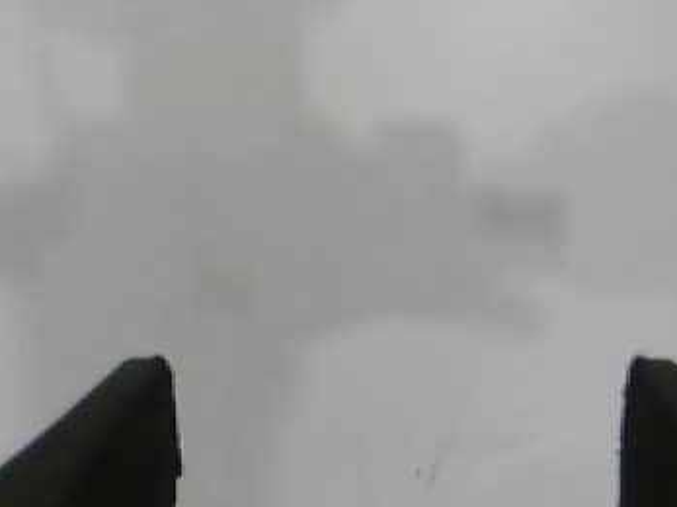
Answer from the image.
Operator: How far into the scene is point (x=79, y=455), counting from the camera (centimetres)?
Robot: 9.8 centimetres, roughly.
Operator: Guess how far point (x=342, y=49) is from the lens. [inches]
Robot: The depth is 10.4 inches.
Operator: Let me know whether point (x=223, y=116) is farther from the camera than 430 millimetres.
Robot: no
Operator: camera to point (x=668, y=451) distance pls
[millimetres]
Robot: Maybe 105 millimetres.
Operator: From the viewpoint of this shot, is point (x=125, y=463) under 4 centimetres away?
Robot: no
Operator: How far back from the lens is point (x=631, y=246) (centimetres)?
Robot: Depth: 27.4 centimetres.
